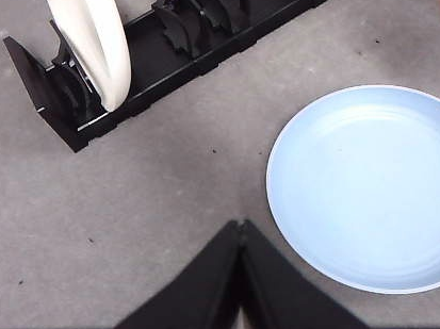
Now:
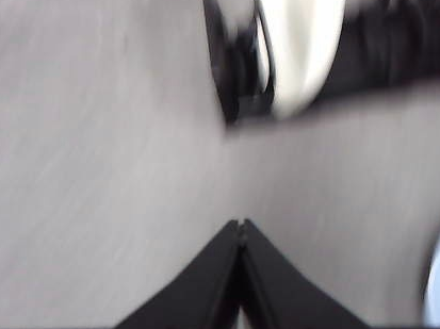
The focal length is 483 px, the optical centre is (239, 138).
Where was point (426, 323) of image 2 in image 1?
[277, 238]
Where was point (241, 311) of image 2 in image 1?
on the gripper
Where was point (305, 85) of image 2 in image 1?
[118, 91]
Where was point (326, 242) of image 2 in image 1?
[186, 211]
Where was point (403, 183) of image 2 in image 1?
[232, 141]
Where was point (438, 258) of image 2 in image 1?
[268, 186]
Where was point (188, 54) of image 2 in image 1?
[17, 100]
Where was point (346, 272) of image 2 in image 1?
[209, 227]
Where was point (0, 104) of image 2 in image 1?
out of view
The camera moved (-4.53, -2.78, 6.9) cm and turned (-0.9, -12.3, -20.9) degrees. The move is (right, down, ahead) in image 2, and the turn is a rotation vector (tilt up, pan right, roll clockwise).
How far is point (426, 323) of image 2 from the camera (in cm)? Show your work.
Same point in image 1: (277, 238)
Lens distortion: small
Corrected for the turn = (277, 238) rotated by (0.9, 12.3, 20.9) degrees = (343, 260)
Disparity in x = 343 - 426 = -83 px
Pixels from centre = 343 - 239 = 104 px
Depth = (focal length * move right - pixels from centre * move ahead) / disparity = (483 * (-4.53) - 104 * 6.9) / (-83) = (-2187.99 - 717.6) / (-83) = -2905.59 / (-83) = 35.0 cm
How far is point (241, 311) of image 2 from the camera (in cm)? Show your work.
Same point in image 1: it moves with the camera, so can't triangulate
Estimated depth: about 12.3 cm
